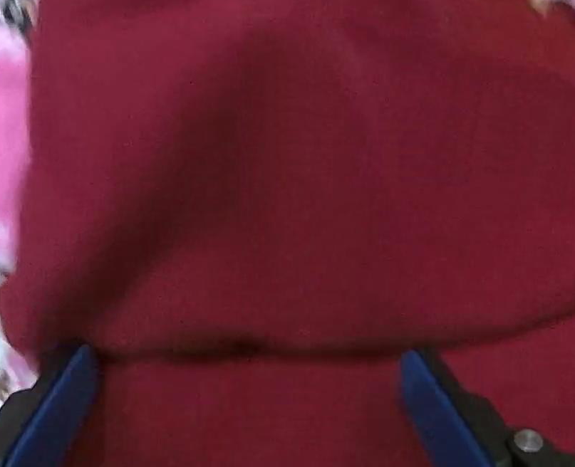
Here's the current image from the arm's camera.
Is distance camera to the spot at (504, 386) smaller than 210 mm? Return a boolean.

True

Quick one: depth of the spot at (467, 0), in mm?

About 172 mm.

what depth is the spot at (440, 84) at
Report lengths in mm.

About 159 mm.

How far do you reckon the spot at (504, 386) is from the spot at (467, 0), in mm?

About 165 mm.

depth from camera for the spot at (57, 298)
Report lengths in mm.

About 100 mm.

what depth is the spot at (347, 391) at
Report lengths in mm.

About 118 mm.

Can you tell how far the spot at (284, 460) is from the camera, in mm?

About 106 mm.

